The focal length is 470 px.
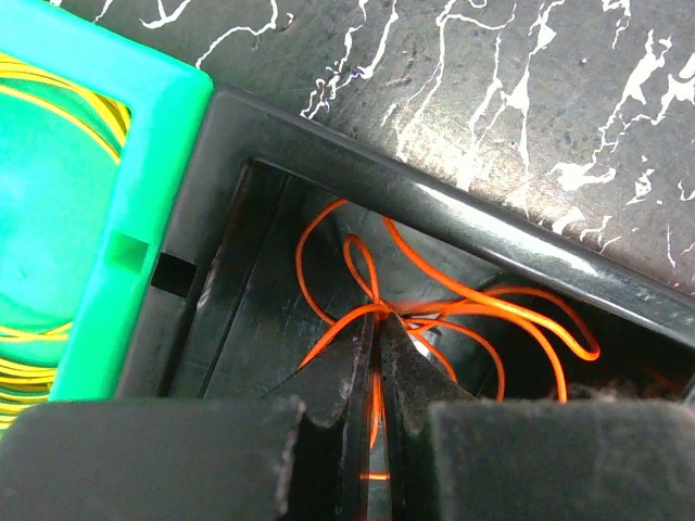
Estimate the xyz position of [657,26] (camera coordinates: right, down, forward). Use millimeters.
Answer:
(103, -77, 147)

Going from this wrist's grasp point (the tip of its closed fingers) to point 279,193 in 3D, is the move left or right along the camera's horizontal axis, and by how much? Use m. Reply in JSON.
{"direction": "left", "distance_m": 0.031}

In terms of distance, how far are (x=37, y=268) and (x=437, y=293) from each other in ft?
0.46

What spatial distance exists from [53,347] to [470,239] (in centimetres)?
16.2

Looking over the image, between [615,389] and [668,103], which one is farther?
[668,103]

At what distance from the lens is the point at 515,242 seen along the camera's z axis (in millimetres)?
85

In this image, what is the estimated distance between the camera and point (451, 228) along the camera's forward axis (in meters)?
0.08

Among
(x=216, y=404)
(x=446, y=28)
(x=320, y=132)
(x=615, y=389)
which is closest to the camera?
(x=216, y=404)

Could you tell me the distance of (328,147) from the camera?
0.265 feet

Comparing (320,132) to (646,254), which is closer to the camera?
(320,132)

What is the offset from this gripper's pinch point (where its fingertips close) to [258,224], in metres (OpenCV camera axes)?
(-0.039, -0.032, 0.014)

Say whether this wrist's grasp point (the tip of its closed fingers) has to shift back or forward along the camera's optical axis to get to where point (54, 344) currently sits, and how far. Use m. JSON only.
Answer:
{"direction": "forward", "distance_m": 0.027}

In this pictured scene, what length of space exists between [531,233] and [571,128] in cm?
9.2

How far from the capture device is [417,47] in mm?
150

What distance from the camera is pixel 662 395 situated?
10.0 centimetres

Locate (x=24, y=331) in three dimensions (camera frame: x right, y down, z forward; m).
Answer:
(-0.115, 0.025, 0.174)

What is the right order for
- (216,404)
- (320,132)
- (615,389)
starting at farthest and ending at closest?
1. (615,389)
2. (320,132)
3. (216,404)

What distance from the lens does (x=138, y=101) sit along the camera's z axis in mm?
80

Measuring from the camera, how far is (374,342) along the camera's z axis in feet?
0.45

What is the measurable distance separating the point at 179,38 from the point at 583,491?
6.46 inches

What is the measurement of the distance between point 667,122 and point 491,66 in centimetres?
6.6

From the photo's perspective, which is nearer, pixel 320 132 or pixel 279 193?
pixel 320 132

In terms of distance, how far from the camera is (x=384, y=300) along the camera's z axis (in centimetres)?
17.0

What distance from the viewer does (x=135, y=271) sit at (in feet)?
0.29

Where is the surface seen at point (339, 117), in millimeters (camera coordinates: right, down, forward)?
(-2, -47, 157)

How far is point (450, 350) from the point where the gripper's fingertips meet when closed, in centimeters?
4.2

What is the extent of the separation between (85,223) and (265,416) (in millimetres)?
155
